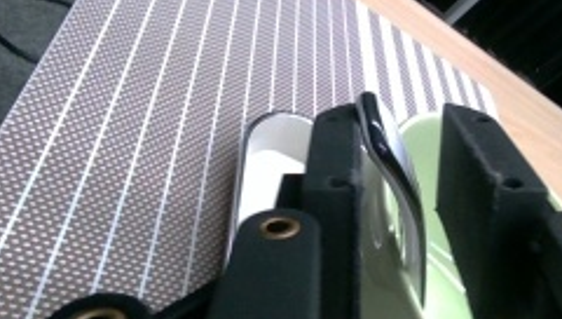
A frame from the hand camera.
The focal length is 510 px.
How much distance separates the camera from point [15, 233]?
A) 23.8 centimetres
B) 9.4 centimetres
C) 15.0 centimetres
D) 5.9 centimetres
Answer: C)
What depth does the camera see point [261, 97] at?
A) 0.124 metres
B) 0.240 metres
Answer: B)
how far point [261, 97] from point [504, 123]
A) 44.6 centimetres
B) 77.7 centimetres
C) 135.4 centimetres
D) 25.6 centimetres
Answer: D)
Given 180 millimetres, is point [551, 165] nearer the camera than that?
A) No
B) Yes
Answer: A)
